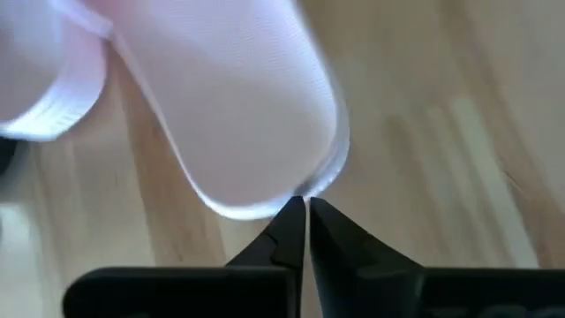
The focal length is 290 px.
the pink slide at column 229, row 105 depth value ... 139 mm
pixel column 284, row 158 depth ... 126 mm
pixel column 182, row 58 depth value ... 151 mm
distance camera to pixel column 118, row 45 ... 172 mm
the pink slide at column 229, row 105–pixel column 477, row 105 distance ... 113 mm
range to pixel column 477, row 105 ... 125 mm
